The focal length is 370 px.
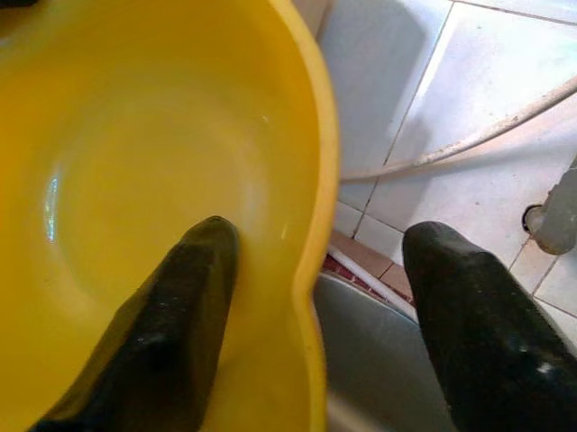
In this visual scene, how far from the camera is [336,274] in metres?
0.379

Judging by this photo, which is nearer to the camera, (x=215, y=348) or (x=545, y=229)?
(x=215, y=348)

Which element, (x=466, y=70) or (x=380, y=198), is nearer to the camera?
(x=466, y=70)

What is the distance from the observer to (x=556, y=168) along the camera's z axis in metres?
0.351

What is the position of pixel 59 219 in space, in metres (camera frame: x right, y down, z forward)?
(-0.079, 0.004, 0.126)

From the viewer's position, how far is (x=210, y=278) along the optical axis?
71mm

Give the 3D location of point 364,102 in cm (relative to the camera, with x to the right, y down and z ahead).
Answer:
(9.3, -12.7, 43.7)

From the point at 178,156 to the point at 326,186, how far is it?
68mm

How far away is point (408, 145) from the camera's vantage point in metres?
0.416

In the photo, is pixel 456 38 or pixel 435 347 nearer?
pixel 435 347

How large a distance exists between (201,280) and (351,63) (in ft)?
1.410

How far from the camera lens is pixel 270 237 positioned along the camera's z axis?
0.101 meters

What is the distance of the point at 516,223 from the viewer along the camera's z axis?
0.374 m

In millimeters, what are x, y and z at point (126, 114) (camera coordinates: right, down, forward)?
(-53, -31, 121)

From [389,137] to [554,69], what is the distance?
16.4cm

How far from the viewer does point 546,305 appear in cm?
37.1

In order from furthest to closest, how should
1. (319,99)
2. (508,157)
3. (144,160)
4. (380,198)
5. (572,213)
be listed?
(380,198)
(508,157)
(572,213)
(144,160)
(319,99)

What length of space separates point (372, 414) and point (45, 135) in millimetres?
388

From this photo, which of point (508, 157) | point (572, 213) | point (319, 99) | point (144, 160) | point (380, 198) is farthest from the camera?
point (380, 198)

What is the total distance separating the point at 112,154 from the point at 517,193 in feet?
1.263

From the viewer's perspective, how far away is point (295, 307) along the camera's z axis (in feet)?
0.210

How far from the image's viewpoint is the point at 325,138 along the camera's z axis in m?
0.066
